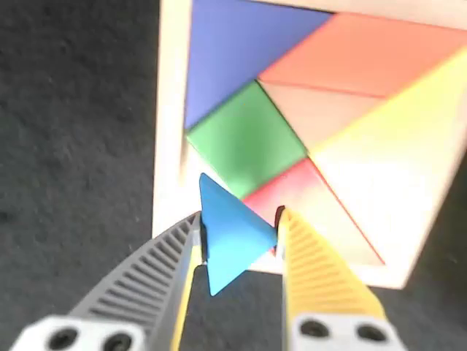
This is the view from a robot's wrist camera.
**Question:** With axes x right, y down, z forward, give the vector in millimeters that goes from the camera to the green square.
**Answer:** (8, -14, 142)

